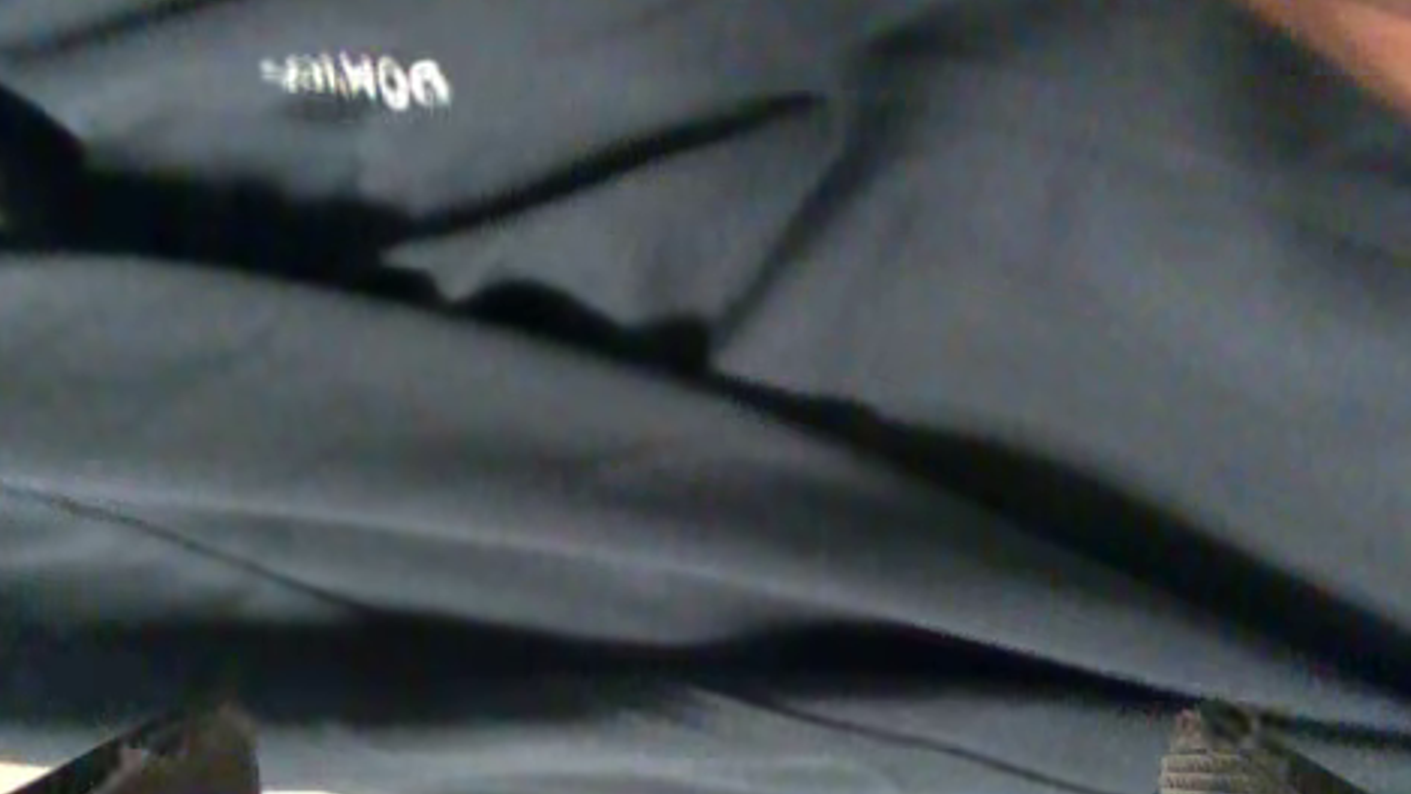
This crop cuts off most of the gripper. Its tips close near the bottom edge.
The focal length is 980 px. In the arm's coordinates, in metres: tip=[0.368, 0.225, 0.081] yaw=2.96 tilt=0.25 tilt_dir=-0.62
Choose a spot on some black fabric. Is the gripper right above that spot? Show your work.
Black fabric: pixel (895, 380)
Spot straight below the gripper: (826, 457)
Gap right in the picture: about 0.011 m
Gap up in the picture: about 0.014 m
Picture right, in the arm's axes = (cos(yaw), sin(yaw)) = (cos(2.96), sin(2.96)) = (-0.984, 0.181)
Picture up, in the arm's axes = (-sin(yaw), cos(yaw)) = (-0.181, -0.984)
Move = gap right * picture right + gap up * picture up = 0.011 * (-0.984, 0.181) + 0.014 * (-0.181, -0.984) = (-0.013, -0.012) m
New position = tip + move = (0.368, 0.225) + (-0.013, -0.012) = (0.355, 0.213) m
Length of the move = sqrt((-0.013)^2 + (-0.012)^2) = 0.018 m
Lined up (within 0.02 m)? 0.018 < 0.02, so yes
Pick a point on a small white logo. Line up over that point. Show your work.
Small white logo: pixel (347, 76)
Spot straight below the gripper: (826, 457)
Gap right in the picture: about -0.094 m
Gap up in the picture: about 0.066 m
Picture right, in the arm's axes = (cos(yaw), sin(yaw)) = (cos(2.96), sin(2.96)) = (-0.984, 0.181)
Picture up, in the arm's axes = (-sin(yaw), cos(yaw)) = (-0.181, -0.984)
Move = gap right * picture right + gap up * picture up = -0.094 * (-0.984, 0.181) + 0.066 * (-0.181, -0.984) = (0.081, -0.082) m
New position = tip + move = (0.368, 0.225) + (0.081, -0.082) = (0.449, 0.143) m
Length of the move = sqrt(0.081^2 + (-0.082)^2) = 0.115 m
Lined up already (within 0.02 m)? 0.115 >= 0.02, so no
